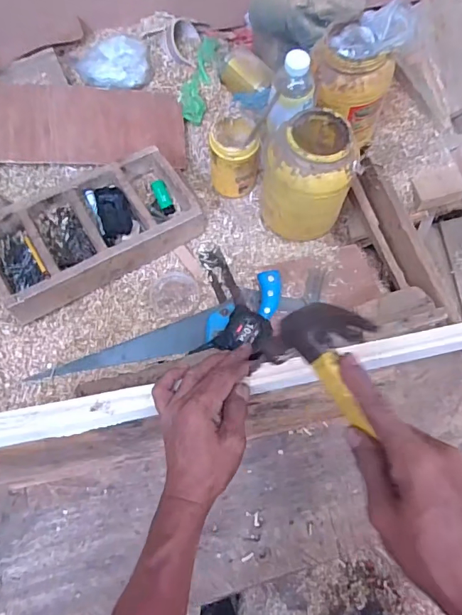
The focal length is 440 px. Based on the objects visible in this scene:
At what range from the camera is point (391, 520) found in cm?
30.6

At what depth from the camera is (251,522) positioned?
2.118 ft

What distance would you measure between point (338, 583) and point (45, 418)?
1.07 metres

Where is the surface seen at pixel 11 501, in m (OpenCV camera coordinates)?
(-0.330, 0.292, 0.657)

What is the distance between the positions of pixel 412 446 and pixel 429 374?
455 mm

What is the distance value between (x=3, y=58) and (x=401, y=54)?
873mm

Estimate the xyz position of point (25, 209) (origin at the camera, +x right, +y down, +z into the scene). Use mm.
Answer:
(-352, -168, 752)

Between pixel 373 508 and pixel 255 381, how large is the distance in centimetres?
20.0

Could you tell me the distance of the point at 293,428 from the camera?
679mm

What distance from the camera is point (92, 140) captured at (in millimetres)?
859

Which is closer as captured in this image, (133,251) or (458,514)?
(458,514)

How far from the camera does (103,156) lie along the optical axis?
85.8 centimetres

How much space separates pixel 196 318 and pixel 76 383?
0.23 meters

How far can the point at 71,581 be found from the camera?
24.49 inches

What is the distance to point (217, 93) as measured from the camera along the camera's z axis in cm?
94.0

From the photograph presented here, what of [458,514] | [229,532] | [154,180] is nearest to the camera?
[458,514]

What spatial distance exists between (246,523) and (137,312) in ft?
1.31

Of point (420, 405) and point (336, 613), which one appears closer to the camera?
point (420, 405)

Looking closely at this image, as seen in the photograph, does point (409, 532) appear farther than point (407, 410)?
No

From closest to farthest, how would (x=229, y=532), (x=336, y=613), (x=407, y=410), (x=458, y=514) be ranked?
(x=458, y=514), (x=229, y=532), (x=407, y=410), (x=336, y=613)

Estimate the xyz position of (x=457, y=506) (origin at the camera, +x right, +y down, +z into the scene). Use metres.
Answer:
(0.150, 0.133, 0.291)

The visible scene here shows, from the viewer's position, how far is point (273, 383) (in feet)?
1.67

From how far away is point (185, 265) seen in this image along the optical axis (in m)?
0.83
